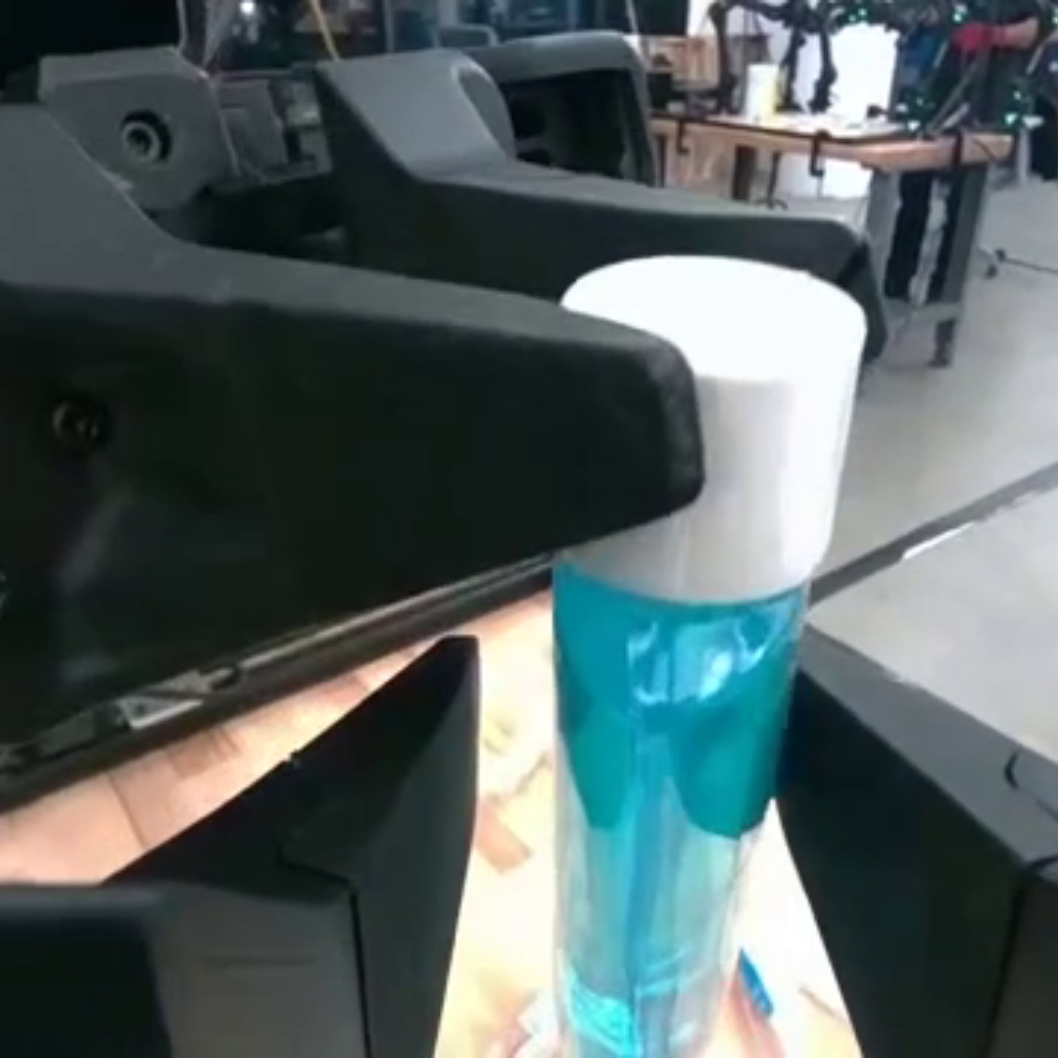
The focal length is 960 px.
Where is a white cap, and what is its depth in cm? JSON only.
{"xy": [765, 324], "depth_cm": 6.5}
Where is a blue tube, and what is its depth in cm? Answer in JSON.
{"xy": [674, 665], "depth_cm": 7.5}
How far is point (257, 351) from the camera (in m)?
0.072
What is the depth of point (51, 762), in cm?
54.9
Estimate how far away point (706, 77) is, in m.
3.861
